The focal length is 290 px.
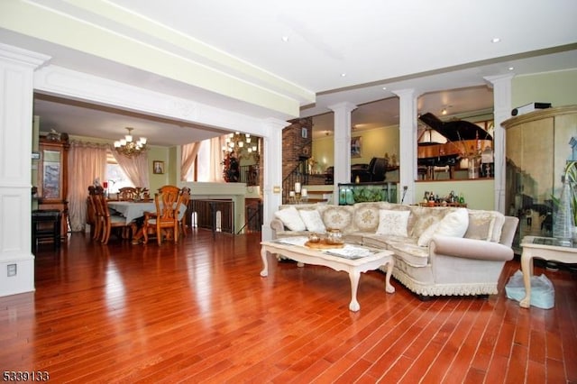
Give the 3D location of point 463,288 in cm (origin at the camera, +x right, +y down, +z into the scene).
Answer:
(177, 98, 296)

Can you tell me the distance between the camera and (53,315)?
251cm

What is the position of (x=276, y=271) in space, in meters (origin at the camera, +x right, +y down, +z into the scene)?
(-0.17, 1.09, 3.98)

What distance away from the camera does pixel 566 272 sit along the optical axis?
392cm

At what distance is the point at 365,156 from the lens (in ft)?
39.1

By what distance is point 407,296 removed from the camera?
3074 millimetres

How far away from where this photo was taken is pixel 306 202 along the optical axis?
26.7ft

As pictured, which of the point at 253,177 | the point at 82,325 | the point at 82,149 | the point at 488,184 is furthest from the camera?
the point at 253,177

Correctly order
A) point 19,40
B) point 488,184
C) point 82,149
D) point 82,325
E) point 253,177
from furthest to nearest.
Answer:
point 253,177 → point 82,149 → point 488,184 → point 19,40 → point 82,325

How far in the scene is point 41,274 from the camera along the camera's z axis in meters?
3.76

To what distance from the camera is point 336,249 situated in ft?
10.4

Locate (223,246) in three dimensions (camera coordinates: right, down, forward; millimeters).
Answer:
(-1294, 1079, 5781)

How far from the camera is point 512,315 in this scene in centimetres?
259

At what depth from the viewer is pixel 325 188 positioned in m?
8.03

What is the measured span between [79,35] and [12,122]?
1154mm

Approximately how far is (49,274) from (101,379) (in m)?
2.92

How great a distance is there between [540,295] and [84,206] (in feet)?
32.2

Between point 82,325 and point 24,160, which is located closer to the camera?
point 82,325

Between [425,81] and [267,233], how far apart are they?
434 cm

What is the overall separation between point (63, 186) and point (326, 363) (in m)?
7.68

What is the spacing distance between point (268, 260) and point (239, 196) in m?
6.36

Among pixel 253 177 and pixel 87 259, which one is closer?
pixel 87 259

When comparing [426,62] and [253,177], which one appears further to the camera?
[253,177]
